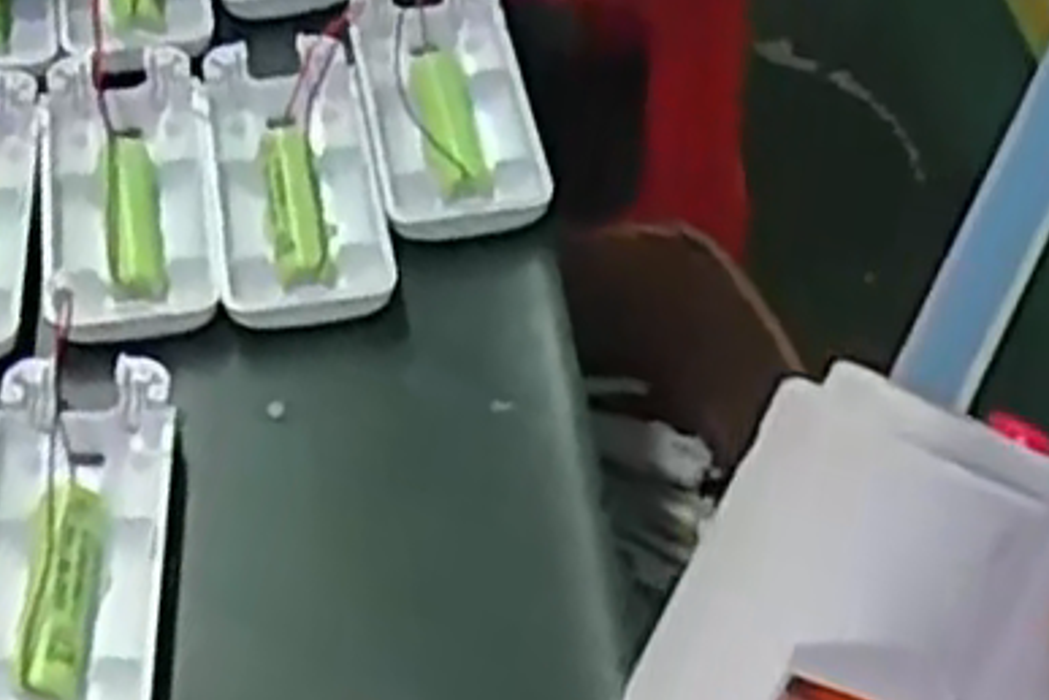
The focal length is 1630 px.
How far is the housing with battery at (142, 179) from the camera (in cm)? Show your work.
Edges: (154, 51), (161, 339)
Physical span ≈ 7.9 cm
Span in the image = √((161 - 154)² + (339 - 51)²) = 288 px
Distance = focal length · physical span / span in the image = 1630 · 7.9 / 288 = 44.7 cm
